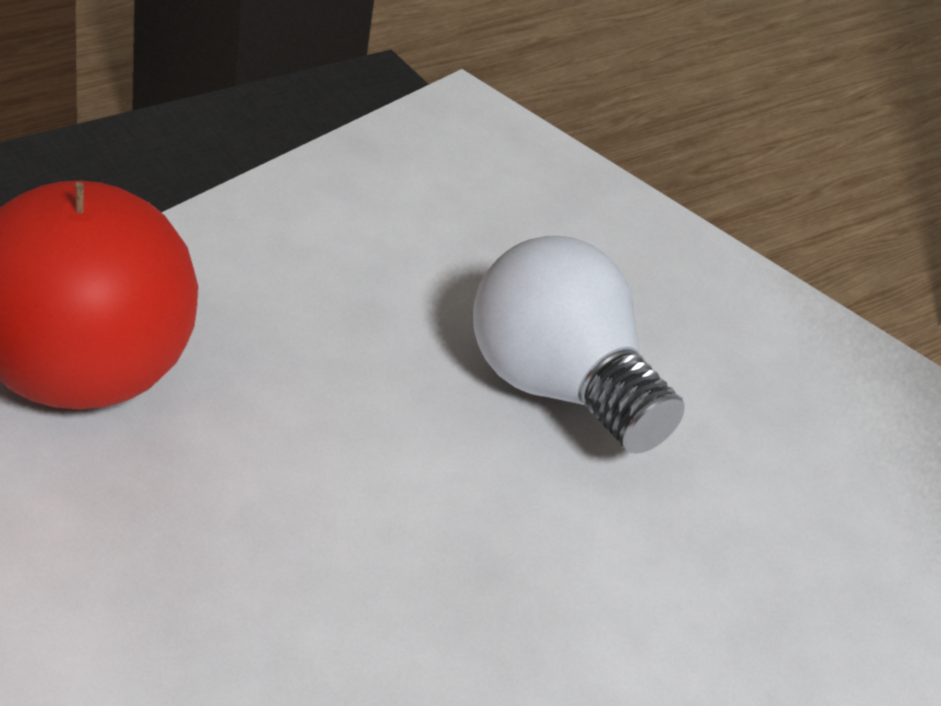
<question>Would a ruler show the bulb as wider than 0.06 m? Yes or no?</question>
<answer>no</answer>
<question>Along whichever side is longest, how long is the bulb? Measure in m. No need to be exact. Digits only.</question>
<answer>0.07</answer>
